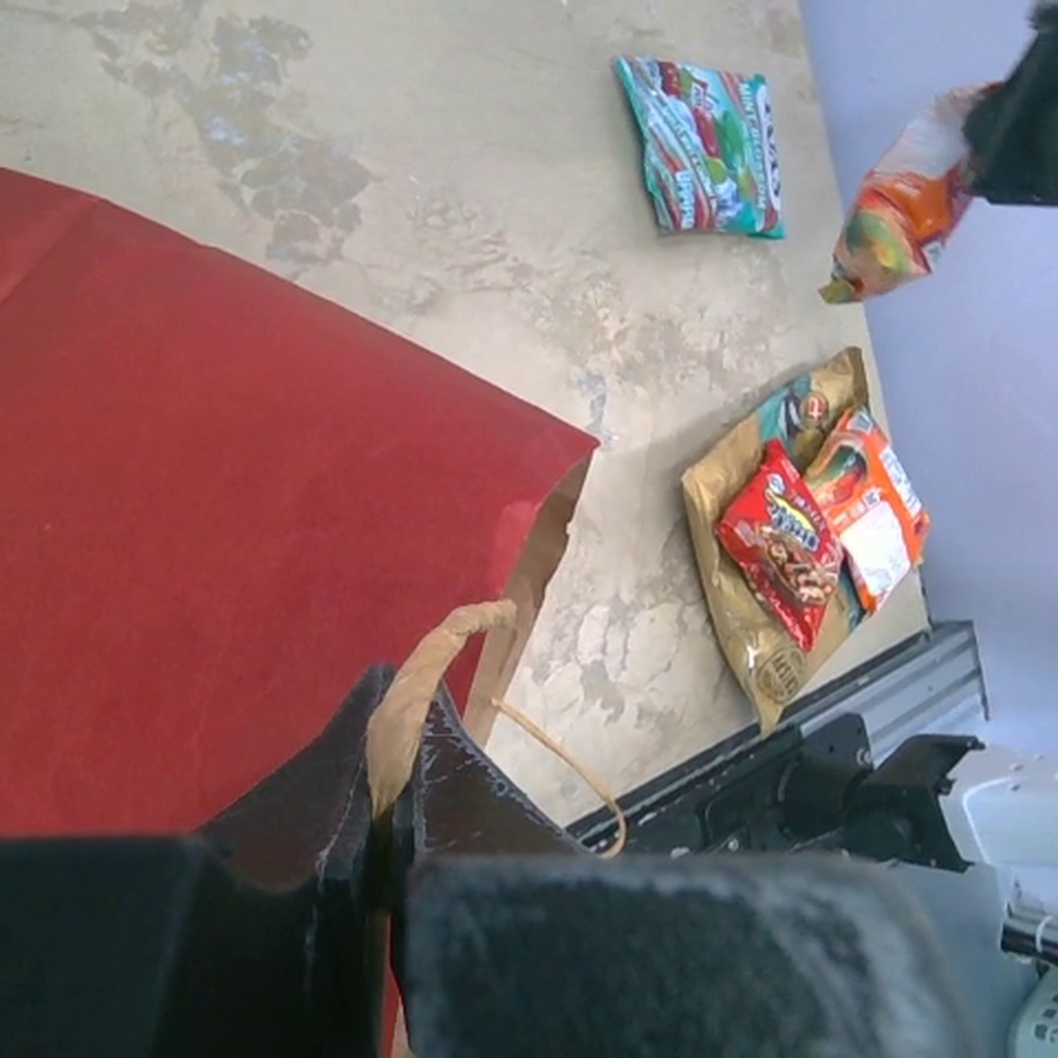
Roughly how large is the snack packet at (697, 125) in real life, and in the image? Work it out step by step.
Real size ≈ 12.7 cm
Edges: (689, 66), (712, 229)
Size in pixels = sqrt((712 - 689)^2 + (229 - 66)^2) = 165 px
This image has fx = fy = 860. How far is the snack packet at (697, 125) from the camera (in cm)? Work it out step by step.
Distance = focal length * real size / size in pixels = 860 * 12.7 / 165 = 66.2 cm
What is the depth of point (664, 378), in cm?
64.4
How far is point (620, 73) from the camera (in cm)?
62.5
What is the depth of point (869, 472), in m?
0.690
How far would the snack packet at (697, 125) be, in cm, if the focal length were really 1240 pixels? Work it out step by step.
Distance = focal length * real size / size in pixels = 1240 * 12.7 / 165 = 95.4 cm
